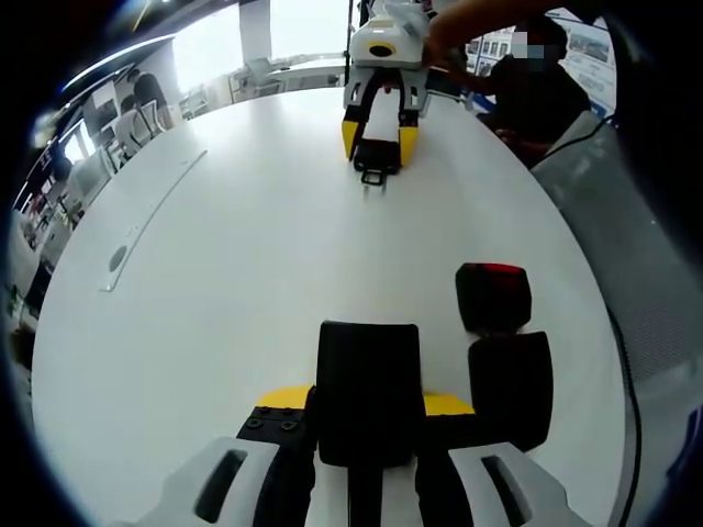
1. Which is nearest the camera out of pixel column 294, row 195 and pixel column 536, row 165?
pixel column 294, row 195
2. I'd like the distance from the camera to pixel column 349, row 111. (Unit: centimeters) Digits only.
21.9
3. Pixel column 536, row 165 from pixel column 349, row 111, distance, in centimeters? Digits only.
31.9
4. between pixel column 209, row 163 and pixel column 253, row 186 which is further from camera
pixel column 209, row 163
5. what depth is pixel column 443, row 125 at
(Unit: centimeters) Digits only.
35.5
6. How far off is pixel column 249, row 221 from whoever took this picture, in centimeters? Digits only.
20.1
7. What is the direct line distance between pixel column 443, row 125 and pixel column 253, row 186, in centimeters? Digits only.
36.0
